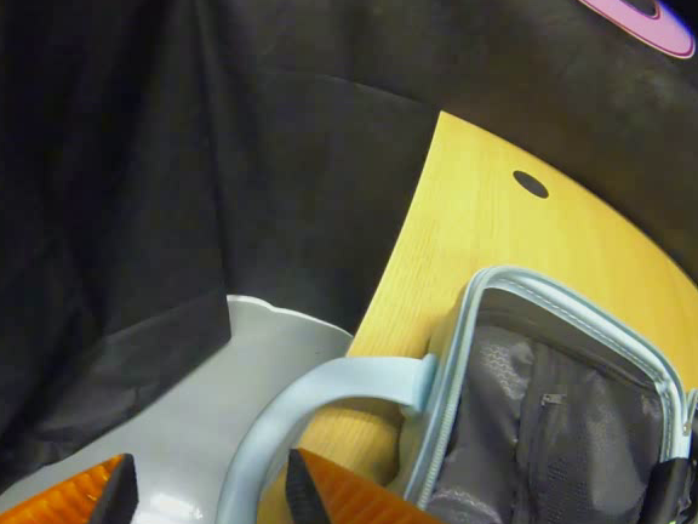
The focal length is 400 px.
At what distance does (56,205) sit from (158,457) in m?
0.652

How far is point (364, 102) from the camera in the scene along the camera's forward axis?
58.6 centimetres

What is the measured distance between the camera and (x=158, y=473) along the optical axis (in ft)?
2.103

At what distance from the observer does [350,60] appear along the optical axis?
533 millimetres

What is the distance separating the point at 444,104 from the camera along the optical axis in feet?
1.831

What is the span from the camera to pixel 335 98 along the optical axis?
1.918 ft

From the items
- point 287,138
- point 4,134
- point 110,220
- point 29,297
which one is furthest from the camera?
point 287,138

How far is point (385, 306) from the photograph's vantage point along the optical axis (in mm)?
284

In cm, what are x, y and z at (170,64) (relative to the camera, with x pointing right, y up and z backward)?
(-21.6, 32.4, -43.8)

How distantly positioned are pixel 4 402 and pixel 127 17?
2.105 ft

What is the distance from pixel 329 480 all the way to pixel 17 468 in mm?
804

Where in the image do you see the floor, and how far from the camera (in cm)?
[194,443], 71.9 cm

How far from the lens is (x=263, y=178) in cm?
71.9

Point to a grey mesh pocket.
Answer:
[558,431]

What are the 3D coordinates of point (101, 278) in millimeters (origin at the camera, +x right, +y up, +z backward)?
(-378, -22, -508)

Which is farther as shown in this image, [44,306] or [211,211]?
[211,211]

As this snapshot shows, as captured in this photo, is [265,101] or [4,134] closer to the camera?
[4,134]

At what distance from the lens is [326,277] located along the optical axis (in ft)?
2.976

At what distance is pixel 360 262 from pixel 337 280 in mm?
91
